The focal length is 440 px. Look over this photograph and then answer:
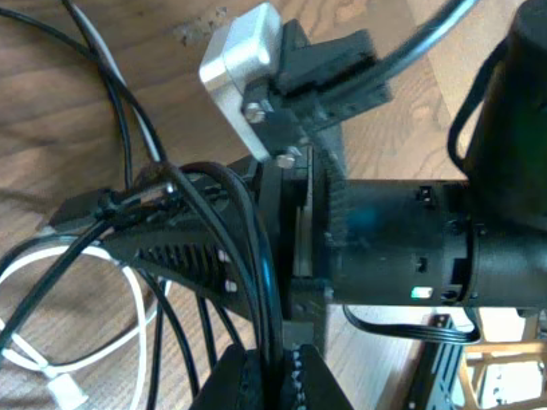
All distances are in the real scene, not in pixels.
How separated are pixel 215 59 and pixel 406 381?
1.544ft

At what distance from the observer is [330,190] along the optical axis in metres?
0.159

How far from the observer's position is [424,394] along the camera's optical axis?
474 millimetres

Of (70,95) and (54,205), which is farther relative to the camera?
(70,95)

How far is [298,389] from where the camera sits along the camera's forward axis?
7.6 cm

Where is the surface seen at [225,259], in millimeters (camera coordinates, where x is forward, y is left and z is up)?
(182, 20, -23)

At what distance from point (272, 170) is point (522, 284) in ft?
0.353

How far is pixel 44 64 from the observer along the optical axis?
25.2 centimetres

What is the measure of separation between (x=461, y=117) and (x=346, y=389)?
317mm

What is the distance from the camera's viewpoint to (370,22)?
617 millimetres

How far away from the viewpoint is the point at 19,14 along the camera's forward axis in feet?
0.797

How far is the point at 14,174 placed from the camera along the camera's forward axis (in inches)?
8.95

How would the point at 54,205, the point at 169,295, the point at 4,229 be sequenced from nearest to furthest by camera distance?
the point at 4,229, the point at 54,205, the point at 169,295

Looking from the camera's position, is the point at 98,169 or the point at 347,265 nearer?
the point at 347,265

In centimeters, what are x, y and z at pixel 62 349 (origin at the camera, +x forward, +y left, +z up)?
(22.7, 11.2, -7.6)

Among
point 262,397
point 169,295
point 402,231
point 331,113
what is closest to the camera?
point 262,397

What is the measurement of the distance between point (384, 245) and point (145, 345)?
0.168m

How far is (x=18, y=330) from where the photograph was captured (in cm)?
20.7

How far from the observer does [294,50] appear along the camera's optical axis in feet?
0.441

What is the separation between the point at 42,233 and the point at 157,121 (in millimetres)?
112

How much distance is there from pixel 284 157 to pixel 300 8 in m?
0.395

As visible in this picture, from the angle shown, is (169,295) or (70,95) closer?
(70,95)

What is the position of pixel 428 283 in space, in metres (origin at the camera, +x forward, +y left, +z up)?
(0.169, -0.061, -0.031)
